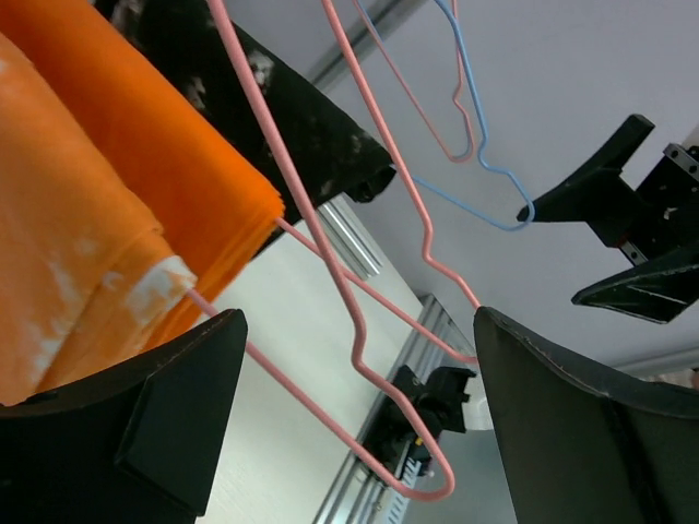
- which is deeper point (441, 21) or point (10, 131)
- point (441, 21)
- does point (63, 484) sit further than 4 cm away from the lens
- yes
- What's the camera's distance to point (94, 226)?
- roughly 18.7 cm
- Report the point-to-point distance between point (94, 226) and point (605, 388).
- roughly 19.9 cm
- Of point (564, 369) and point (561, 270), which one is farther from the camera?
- point (561, 270)
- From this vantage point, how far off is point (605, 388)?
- roughly 7.8 cm
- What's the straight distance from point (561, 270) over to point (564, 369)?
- roughly 77.1 cm
